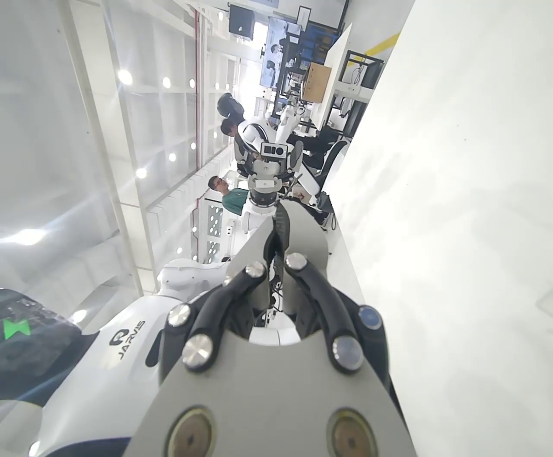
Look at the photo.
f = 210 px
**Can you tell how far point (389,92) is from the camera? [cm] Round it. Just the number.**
44

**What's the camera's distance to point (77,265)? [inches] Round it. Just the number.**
127

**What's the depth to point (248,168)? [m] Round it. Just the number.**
0.38

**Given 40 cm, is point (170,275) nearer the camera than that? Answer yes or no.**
no

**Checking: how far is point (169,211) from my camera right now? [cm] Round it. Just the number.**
469

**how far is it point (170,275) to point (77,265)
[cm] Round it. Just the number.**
416

